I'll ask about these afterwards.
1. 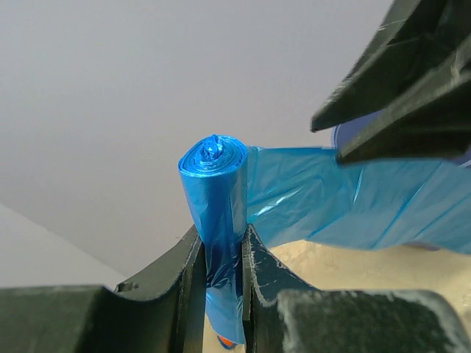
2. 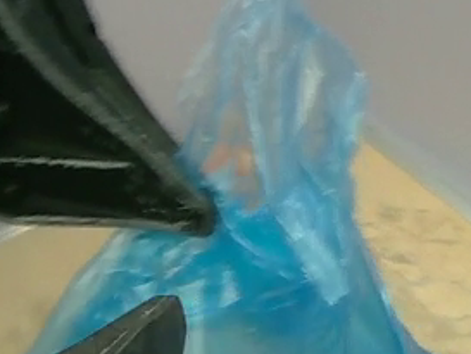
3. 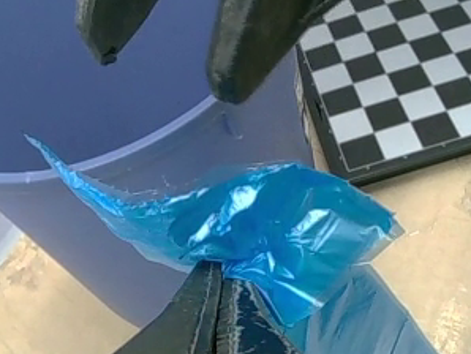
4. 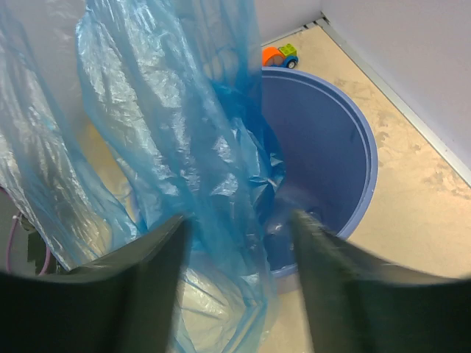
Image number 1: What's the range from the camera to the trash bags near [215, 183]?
About 9.8 cm
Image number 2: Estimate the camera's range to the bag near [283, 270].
About 24.8 cm
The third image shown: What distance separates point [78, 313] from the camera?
About 57.4 cm
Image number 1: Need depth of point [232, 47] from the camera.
About 57.1 cm
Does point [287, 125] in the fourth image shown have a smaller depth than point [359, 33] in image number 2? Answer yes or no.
Yes
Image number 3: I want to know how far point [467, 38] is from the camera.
About 63.1 cm
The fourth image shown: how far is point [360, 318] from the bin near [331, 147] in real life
About 32.1 cm
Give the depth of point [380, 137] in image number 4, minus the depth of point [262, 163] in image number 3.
21.8 cm
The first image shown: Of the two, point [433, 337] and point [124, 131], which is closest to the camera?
Point [433, 337]
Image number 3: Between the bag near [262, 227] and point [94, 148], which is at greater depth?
Point [94, 148]
